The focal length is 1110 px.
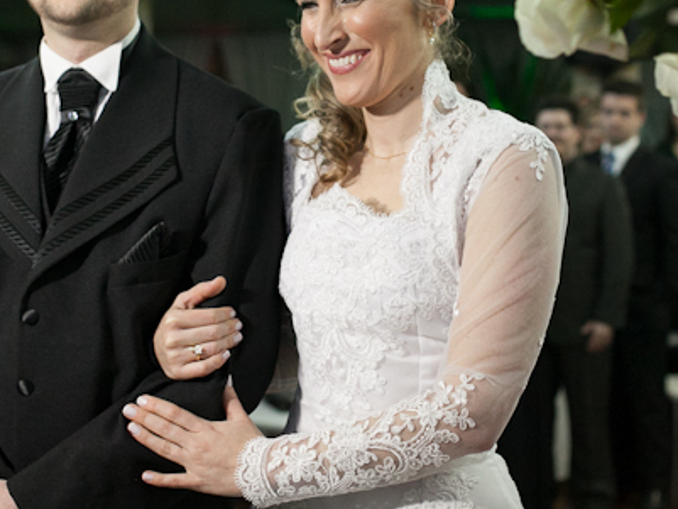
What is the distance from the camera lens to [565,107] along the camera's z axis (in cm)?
518

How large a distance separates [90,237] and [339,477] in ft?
1.43

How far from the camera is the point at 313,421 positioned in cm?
155

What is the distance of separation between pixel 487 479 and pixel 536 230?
36cm

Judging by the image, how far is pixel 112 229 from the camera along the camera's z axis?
1452 mm

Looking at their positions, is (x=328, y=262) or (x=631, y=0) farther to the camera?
(x=328, y=262)

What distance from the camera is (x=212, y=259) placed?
1.46m

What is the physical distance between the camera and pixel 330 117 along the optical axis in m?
1.66

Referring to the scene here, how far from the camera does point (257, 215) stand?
1536mm

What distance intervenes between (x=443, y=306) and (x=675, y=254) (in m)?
4.49

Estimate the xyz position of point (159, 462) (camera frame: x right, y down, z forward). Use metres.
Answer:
(-0.23, 0.26, 1.42)

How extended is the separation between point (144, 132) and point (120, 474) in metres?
0.45

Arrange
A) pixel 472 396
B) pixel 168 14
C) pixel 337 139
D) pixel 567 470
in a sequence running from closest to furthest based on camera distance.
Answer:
1. pixel 472 396
2. pixel 337 139
3. pixel 567 470
4. pixel 168 14

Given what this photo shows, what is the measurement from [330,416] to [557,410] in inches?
188

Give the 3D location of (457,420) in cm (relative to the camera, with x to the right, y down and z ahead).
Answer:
(14, 19, 135)

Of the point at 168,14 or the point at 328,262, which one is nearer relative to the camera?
the point at 328,262

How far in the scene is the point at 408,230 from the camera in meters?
1.51

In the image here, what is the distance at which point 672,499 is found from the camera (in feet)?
19.3

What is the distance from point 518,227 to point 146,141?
0.51 metres

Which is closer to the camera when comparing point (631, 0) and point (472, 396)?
point (631, 0)

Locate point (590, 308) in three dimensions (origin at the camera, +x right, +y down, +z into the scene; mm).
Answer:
(1191, 250, 5410)

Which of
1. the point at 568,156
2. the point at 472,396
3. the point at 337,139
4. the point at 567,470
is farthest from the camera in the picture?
the point at 567,470

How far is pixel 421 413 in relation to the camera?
135cm
